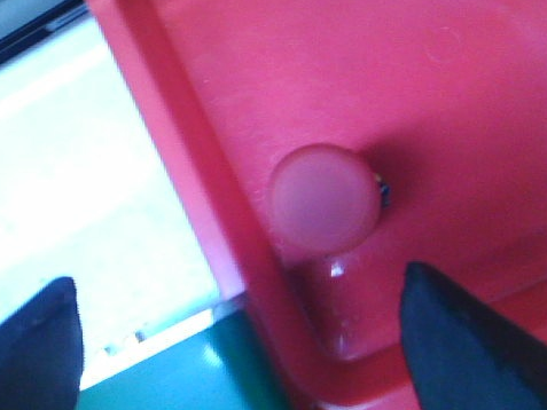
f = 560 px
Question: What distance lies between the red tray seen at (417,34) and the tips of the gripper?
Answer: ~18.8 centimeters

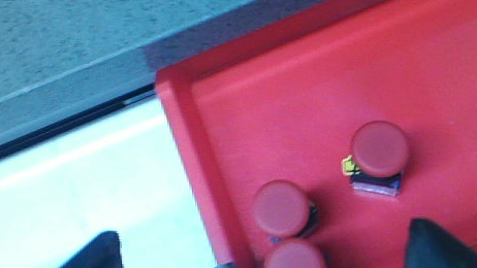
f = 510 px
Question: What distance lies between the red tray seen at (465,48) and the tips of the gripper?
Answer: ~36.0 centimeters

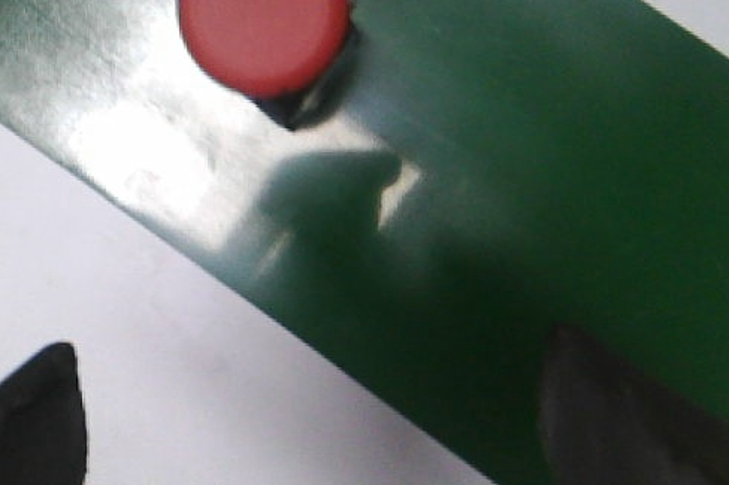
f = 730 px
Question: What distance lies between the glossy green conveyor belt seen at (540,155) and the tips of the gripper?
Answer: ~14.0 centimeters

